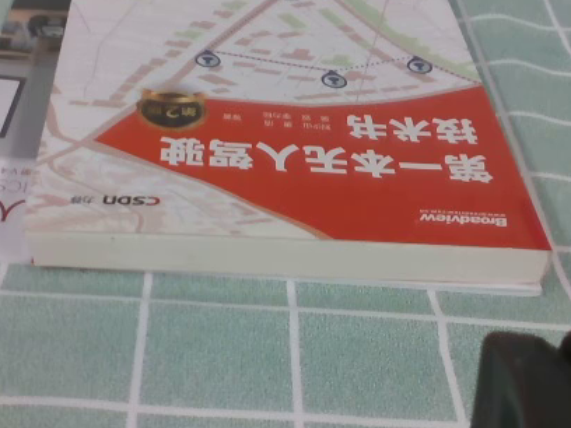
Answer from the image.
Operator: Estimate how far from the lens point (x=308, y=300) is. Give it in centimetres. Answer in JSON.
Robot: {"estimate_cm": 29.0}
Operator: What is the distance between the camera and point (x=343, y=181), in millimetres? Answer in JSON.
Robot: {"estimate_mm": 310}
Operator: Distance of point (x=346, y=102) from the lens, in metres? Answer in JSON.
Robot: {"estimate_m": 0.348}
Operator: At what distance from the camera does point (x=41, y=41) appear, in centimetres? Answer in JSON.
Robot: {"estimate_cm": 38.9}
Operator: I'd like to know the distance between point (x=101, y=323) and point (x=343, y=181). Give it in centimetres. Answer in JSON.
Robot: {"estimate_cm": 10.1}
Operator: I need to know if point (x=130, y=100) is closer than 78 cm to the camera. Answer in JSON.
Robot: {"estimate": true}
